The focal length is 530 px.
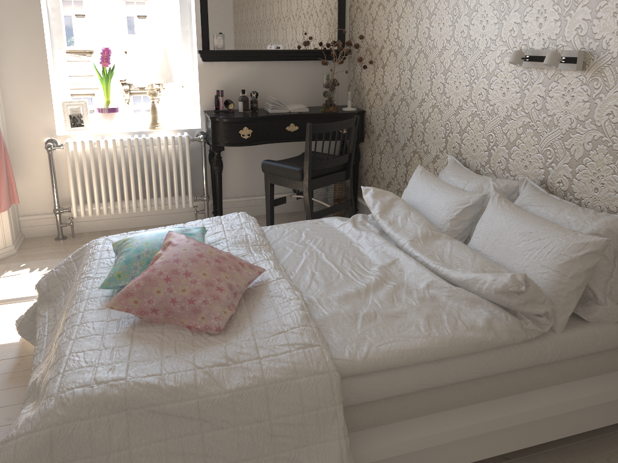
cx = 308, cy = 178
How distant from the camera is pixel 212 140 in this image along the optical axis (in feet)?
11.6

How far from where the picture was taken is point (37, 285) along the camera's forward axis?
215 cm

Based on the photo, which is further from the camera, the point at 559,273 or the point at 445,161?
the point at 445,161

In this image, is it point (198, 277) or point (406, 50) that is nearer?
point (198, 277)

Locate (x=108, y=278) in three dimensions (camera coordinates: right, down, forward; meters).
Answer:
(-0.64, 0.32, 1.71)

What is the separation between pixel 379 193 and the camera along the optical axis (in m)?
2.49

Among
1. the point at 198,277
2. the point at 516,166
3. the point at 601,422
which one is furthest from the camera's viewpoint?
the point at 516,166

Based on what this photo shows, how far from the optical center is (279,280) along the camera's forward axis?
176 cm

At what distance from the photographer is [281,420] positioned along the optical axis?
1.28m

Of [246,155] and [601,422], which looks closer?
[601,422]

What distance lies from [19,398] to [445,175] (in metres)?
2.00

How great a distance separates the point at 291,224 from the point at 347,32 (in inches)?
80.5

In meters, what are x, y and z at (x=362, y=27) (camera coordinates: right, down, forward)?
(0.38, -1.06, 3.74)

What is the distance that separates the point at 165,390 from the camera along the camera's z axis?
4.13ft

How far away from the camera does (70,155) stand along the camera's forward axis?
349cm

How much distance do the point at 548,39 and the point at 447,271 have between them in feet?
3.31

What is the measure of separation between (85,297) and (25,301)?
129 cm

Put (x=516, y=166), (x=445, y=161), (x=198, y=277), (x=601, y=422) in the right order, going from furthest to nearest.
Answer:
(x=445, y=161) > (x=516, y=166) > (x=601, y=422) > (x=198, y=277)

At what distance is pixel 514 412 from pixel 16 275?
108 inches

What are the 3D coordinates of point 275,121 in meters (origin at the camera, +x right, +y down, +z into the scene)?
(-0.23, -0.38, 3.59)

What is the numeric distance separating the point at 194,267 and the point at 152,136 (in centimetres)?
221

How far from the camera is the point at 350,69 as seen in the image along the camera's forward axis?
13.2ft

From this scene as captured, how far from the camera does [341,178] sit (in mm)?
3324
